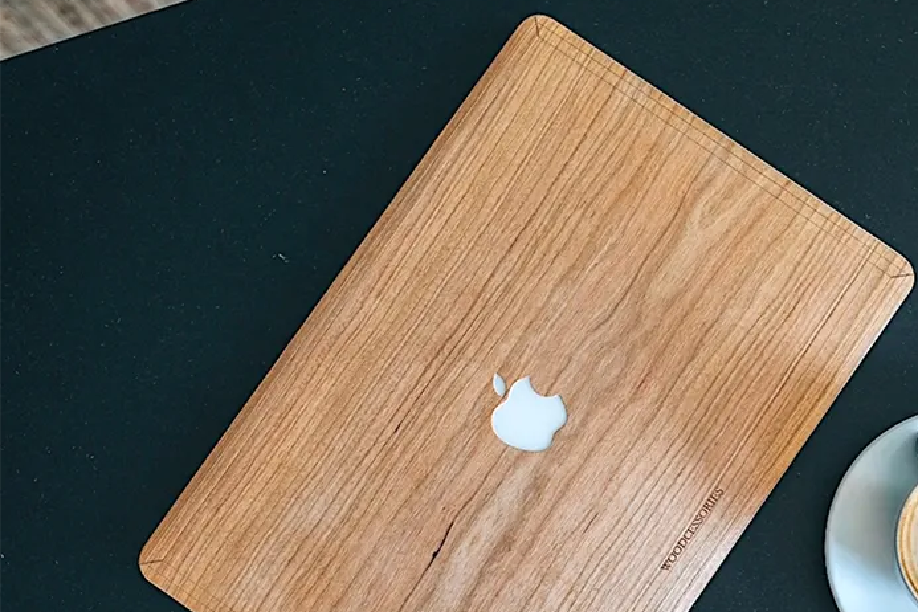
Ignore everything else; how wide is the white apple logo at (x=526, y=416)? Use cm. About 3.5cm.
